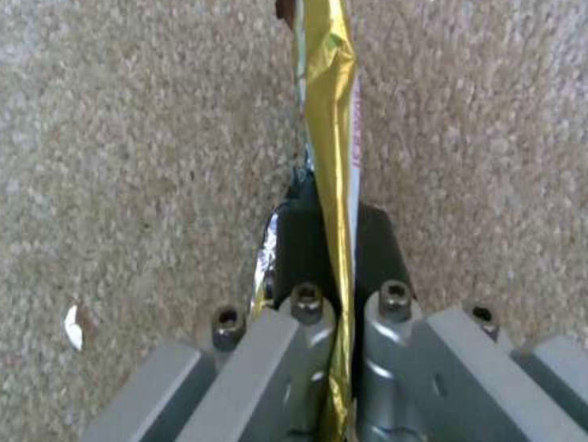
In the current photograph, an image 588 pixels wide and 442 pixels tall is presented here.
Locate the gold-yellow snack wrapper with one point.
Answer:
(326,96)

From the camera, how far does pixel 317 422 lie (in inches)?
3.92

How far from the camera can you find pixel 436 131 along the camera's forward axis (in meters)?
0.137

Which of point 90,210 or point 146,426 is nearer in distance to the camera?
point 146,426

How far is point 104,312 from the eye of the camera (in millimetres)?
132

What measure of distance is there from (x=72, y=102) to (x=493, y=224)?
151mm

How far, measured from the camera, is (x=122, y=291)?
0.133 meters

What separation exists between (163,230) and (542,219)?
131mm

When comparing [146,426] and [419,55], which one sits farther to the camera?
[419,55]

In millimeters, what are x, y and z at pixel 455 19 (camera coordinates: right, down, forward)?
(58, -54, 138)

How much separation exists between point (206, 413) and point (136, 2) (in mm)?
120

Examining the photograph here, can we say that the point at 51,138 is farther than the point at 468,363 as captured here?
Yes

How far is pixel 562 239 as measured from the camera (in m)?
0.135

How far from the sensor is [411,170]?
0.446 feet

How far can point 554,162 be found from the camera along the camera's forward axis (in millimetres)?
136

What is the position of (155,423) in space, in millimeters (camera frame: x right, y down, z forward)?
(-23, 26, 67)

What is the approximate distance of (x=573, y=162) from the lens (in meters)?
0.136

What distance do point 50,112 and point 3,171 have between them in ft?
0.073
